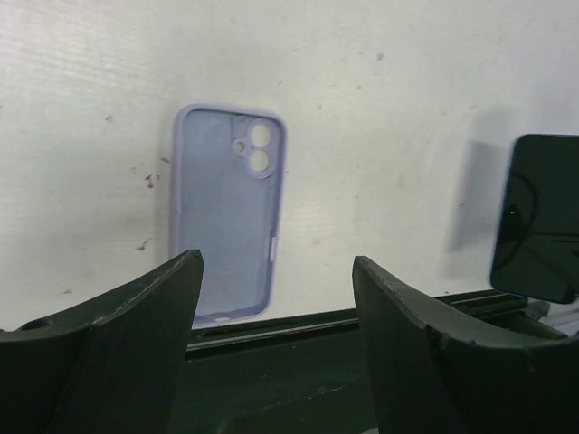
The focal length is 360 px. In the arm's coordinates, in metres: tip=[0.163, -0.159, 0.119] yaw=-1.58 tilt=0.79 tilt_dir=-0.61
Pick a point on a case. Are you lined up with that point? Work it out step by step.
Case: pixel (228, 218)
Going straight down, the gripper lands at: (201, 209)
Gap right in the picture ~ 0.019 m
Gap up in the picture ~ -0.008 m
Picture right, in the arm's axes = (cos(yaw), sin(yaw)) = (cos(-1.58), sin(-1.58)) = (-0.009, -1.000)
Picture up, in the arm's axes = (-sin(yaw), cos(yaw)) = (1.000, -0.009)
Move = gap right * picture right + gap up * picture up = 0.019 * (-0.009, -1.000) + (-0.008) * (1.000, -0.009) = (-0.008, -0.019) m
Goal = tip + move = (0.163, -0.159) + (-0.008, -0.019) = (0.155, -0.178) m
Length of the move = sqrt((-0.008)**2 + (-0.019)**2) = 0.021 m
Lined up (within 0.02 m)? 0.021 >= 0.02, so no
